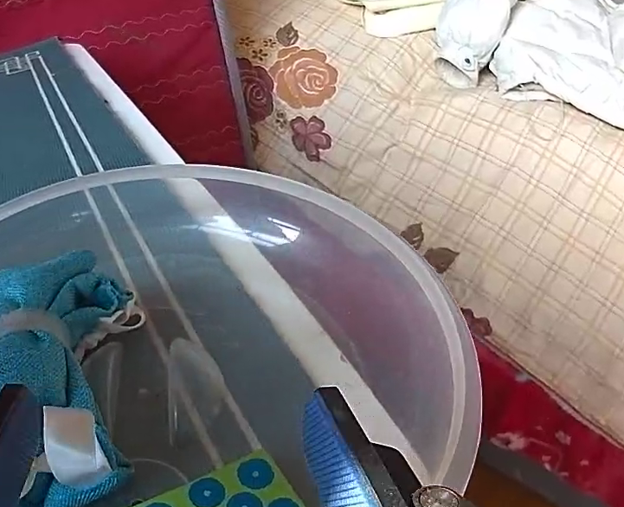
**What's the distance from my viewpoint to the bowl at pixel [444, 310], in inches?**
About 7.5 in

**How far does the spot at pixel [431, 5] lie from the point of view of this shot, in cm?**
About 93.8 cm

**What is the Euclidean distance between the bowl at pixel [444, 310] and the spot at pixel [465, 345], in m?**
About 0.017 m

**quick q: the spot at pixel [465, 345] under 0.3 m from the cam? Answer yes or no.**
Yes

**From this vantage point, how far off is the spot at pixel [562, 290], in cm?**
About 75.0 cm

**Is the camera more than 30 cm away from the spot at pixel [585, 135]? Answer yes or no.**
Yes

